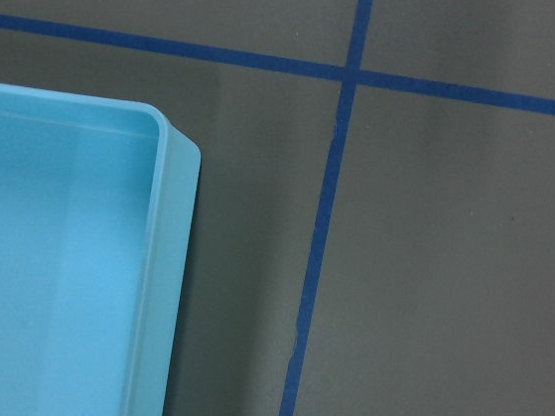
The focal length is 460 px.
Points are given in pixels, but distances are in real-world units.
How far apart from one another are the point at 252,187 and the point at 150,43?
13.2 centimetres

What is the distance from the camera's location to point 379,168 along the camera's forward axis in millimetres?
330

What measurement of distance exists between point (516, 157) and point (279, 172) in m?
0.167

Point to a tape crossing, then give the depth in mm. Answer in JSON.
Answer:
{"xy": [349, 72], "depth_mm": 329}

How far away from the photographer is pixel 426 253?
1.081ft

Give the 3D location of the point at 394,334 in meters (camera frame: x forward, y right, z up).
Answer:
(0.333, 0.085, -0.092)

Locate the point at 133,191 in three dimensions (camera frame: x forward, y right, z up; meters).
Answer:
(0.343, -0.108, 0.013)

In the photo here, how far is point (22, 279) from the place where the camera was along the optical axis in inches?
13.85

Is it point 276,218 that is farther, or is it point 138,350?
point 276,218

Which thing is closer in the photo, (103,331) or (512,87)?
(512,87)

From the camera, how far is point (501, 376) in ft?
1.077

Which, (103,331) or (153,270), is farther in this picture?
(103,331)

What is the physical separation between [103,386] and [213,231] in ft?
0.482

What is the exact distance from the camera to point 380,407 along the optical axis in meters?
0.336

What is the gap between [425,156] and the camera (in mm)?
327

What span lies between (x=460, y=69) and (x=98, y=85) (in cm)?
26.4

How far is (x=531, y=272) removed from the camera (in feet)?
1.063

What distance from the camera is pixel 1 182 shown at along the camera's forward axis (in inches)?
13.80
